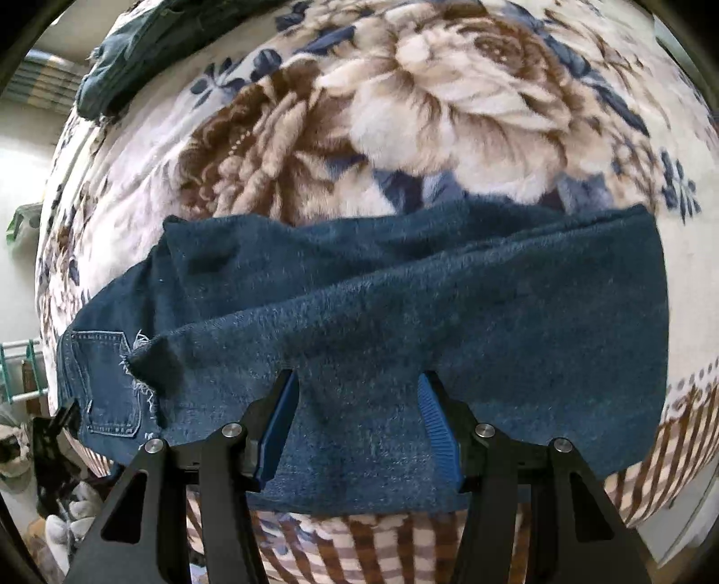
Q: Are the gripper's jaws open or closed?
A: Open
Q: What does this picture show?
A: A wide-angle view from a gripper shows dark blue denim trousers laid on a cream blanket with brown and blue flowers and a checked border, with another piece of denim near the top left.
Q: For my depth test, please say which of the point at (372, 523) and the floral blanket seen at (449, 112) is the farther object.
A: the point at (372, 523)
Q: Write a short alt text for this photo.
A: A pair of blue jeans lies folded on a floral blanket in front of a two-jawed gripper.
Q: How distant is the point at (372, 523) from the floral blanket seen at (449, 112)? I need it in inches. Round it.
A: It's about 12 inches.
